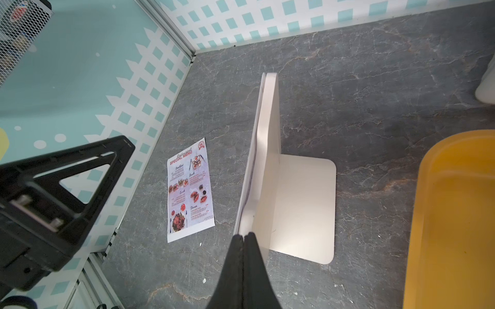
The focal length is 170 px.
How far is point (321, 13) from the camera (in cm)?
41.3
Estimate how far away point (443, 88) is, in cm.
25.9
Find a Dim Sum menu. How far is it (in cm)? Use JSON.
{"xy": [189, 203], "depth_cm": 41.5}
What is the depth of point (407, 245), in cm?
22.1
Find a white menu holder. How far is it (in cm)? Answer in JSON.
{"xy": [286, 210], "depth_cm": 30.2}
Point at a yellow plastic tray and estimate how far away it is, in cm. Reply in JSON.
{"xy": [440, 229], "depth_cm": 21.0}
